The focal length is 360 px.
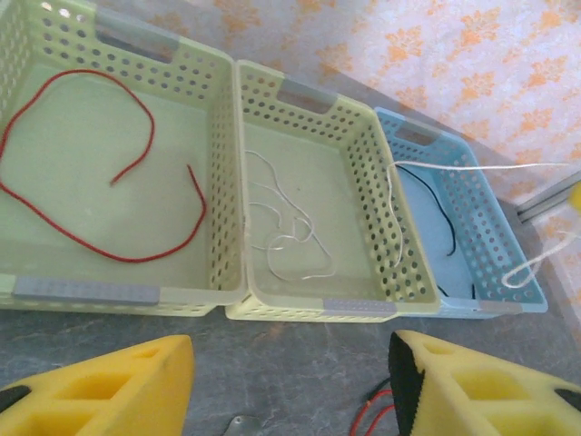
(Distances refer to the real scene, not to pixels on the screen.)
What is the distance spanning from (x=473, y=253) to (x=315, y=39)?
39.4cm

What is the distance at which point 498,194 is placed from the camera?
0.75 m

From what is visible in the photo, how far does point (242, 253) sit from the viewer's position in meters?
0.28

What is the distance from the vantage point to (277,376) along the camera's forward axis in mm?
330

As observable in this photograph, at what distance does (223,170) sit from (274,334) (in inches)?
6.73

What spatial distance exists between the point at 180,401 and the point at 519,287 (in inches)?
20.90

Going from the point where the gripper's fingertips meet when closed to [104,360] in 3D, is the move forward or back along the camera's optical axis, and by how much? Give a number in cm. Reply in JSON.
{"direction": "back", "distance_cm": 1.8}

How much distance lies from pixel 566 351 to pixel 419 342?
67.0cm

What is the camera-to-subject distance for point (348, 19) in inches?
17.70

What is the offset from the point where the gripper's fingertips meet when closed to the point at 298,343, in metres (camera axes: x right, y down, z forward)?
(0.011, 0.090, 0.264)

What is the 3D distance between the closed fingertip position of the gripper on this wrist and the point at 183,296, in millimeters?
166

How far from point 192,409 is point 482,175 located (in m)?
0.52

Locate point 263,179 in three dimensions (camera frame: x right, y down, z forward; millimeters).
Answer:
(-28, -49, 441)

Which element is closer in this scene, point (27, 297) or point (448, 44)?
point (27, 297)

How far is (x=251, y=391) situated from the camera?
1.025ft

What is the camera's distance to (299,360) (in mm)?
348

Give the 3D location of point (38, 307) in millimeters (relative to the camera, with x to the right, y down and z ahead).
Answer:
(-182, 65, 260)

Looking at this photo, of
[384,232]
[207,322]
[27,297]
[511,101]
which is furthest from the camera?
[511,101]

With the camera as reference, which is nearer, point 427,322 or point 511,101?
point 427,322

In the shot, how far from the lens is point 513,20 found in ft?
1.49

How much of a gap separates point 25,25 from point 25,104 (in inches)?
2.78

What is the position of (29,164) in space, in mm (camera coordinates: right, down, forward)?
(-231, -49, 318)

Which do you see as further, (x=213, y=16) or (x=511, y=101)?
(x=511, y=101)

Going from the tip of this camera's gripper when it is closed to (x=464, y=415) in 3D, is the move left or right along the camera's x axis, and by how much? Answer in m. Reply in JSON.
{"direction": "right", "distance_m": 0.027}

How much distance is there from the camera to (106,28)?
0.36 m

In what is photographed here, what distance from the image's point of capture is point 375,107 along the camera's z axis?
1.671ft

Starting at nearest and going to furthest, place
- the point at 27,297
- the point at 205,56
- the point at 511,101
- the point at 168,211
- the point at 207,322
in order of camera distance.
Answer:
the point at 27,297, the point at 207,322, the point at 168,211, the point at 205,56, the point at 511,101
